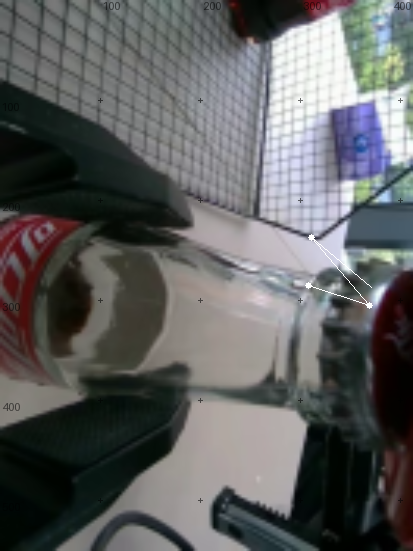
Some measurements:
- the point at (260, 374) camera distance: 71 mm
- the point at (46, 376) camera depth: 84 mm
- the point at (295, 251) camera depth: 427 mm
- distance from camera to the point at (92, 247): 81 mm
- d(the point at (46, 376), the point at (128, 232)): 41 mm
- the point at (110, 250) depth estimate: 80 mm
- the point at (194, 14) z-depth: 260 mm
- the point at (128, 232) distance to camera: 84 mm
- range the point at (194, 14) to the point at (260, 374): 292 mm
